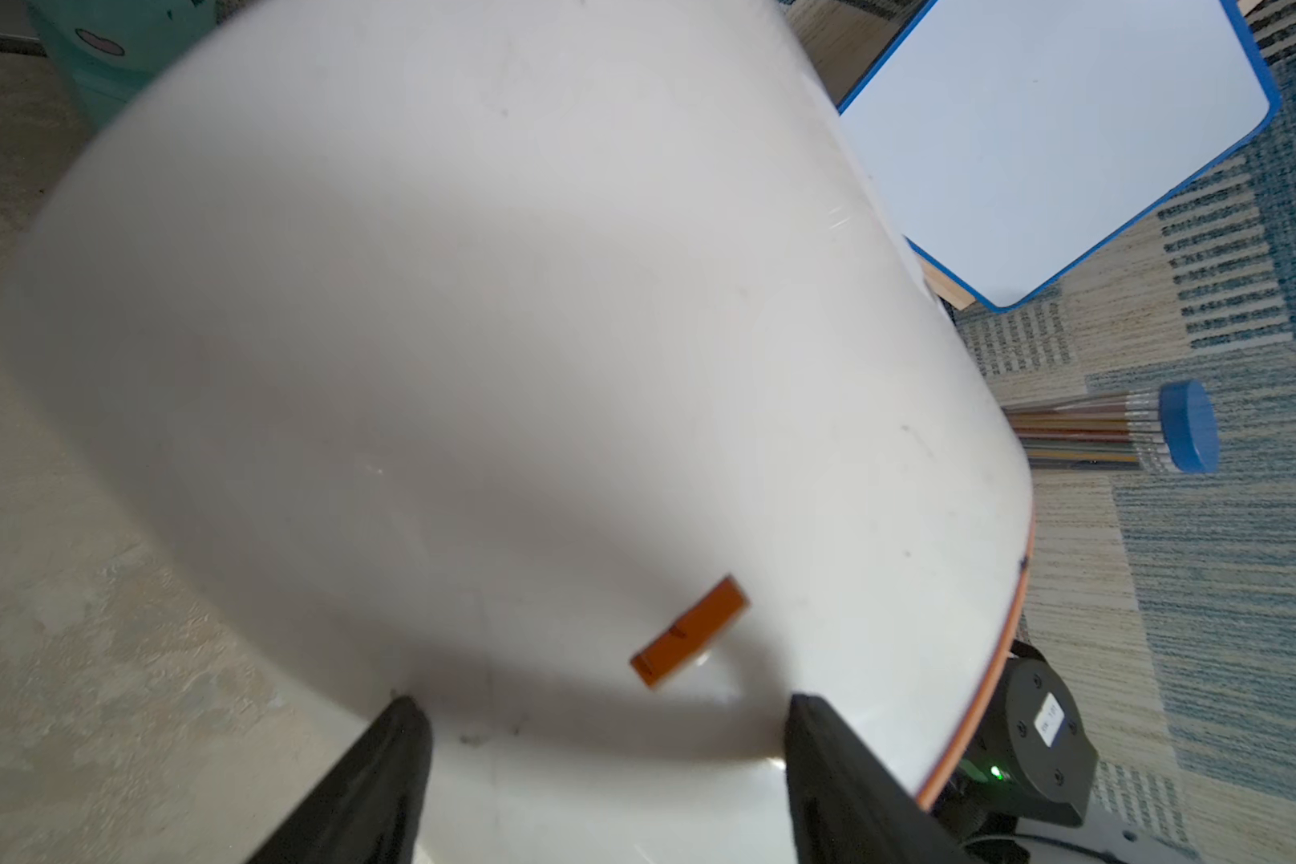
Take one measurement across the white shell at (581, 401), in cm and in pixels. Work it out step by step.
Actual span ~ 16.9 cm
Opposite edges: (244, 12), (929, 801)
Span in the image = sqrt((929 - 244)**2 + (801 - 12)**2) = 1045 px
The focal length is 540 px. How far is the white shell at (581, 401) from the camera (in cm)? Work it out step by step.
Depth = focal length * actual span / span in the image = 540 * 16.9 / 1045 = 8.7 cm
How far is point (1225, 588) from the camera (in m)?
0.521
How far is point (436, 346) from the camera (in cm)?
8.0
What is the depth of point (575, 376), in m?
0.084
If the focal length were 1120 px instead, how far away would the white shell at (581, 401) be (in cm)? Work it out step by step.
Depth = focal length * actual span / span in the image = 1120 * 16.9 / 1045 = 18.1 cm
